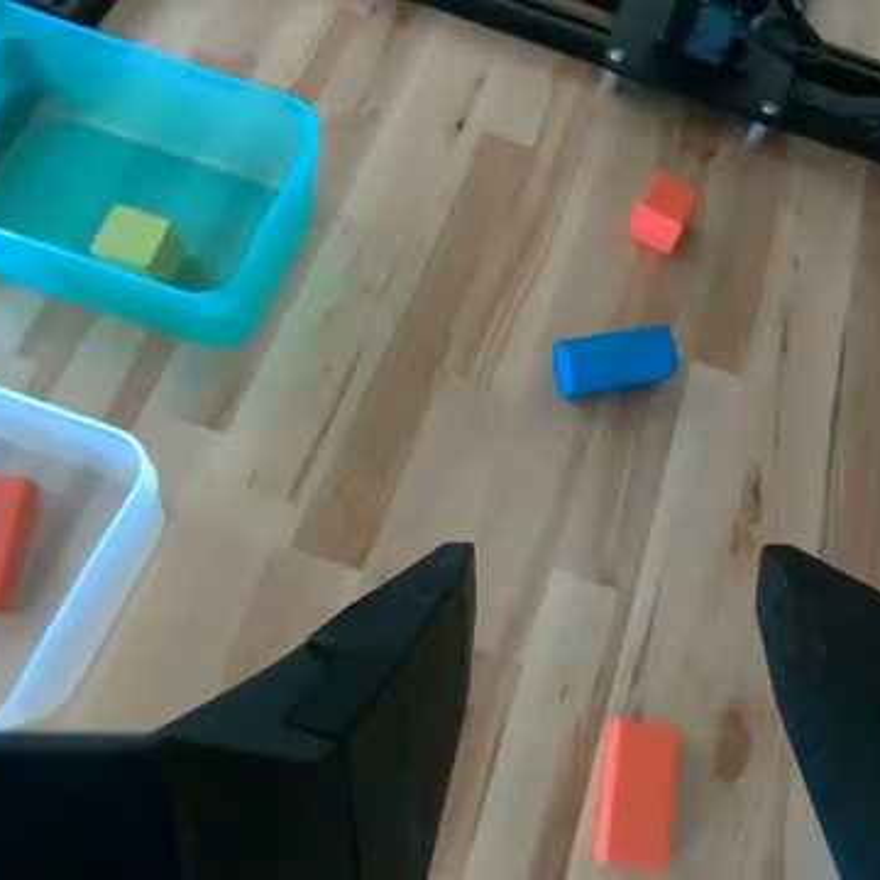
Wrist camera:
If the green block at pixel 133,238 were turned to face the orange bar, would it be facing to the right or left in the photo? right
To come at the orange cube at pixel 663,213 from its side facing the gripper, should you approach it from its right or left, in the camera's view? left
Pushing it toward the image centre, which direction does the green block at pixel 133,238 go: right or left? right
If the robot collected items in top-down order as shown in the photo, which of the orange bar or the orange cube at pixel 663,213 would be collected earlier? the orange cube
